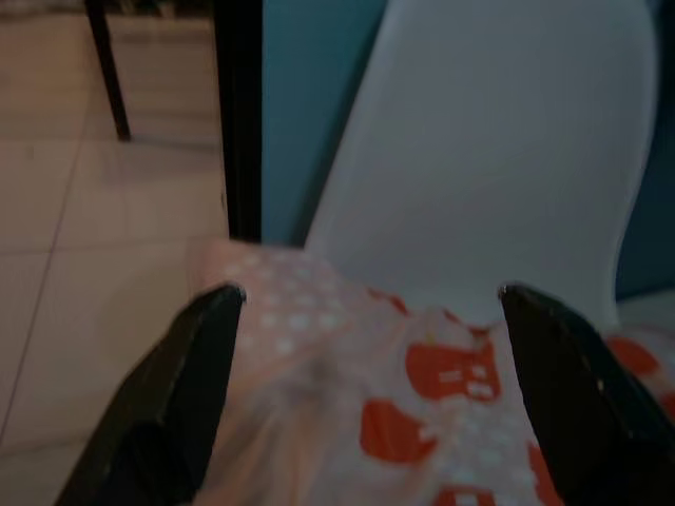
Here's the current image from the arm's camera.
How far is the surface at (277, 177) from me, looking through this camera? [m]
0.45
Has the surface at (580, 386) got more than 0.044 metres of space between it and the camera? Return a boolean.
true
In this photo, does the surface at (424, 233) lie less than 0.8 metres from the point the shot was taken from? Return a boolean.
true
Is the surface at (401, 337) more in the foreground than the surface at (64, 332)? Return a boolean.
true
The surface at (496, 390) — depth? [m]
0.33
